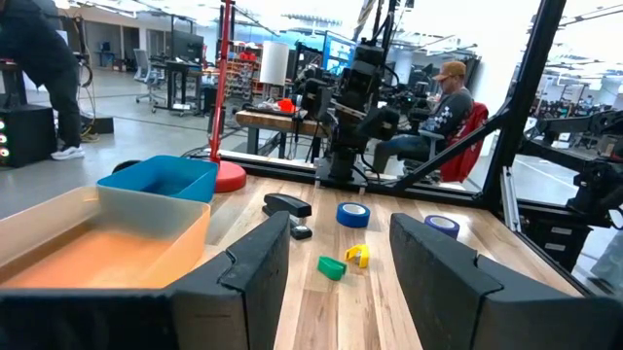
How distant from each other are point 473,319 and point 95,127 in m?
4.63

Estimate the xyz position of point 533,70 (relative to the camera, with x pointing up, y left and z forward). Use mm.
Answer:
(226, -463, 655)

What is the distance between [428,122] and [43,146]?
348.7 cm

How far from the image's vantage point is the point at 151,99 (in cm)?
534.2

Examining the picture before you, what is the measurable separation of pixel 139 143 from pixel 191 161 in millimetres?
3709

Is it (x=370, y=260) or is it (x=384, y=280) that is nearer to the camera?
(x=384, y=280)

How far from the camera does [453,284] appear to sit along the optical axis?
68 millimetres

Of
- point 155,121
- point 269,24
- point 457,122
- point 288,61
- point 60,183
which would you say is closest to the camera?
point 457,122

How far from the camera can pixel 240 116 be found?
1847mm

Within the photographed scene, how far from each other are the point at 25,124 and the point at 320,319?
364.1cm

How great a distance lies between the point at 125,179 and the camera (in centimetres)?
53.5

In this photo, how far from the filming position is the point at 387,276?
454 millimetres

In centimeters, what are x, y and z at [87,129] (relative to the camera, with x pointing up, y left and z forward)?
(56.4, 266.1, 367.1)

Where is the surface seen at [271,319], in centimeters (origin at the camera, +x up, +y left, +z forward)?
(-3.6, 1.1, 8.1)

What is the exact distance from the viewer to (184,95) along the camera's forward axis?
507.9 centimetres

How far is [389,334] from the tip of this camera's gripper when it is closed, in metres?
0.30

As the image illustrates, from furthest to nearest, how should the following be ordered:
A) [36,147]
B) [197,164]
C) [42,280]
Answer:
1. [36,147]
2. [197,164]
3. [42,280]

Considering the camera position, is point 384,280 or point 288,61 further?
point 288,61

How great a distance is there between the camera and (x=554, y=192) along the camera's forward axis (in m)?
2.86

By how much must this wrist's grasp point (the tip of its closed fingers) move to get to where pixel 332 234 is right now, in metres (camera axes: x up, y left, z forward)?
(-0.081, -0.023, 0.444)

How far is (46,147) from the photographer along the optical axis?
304.6 centimetres

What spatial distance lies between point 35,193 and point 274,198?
2.69m

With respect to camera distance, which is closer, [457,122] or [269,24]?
[457,122]

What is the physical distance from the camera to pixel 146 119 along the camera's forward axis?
197.98 inches

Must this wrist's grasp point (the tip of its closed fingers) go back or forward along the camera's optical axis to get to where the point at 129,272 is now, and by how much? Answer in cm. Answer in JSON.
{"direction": "forward", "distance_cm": 27.8}

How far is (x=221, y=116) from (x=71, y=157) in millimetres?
3311

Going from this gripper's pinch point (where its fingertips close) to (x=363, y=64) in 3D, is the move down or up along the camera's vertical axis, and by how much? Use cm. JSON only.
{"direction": "up", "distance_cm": 23.9}
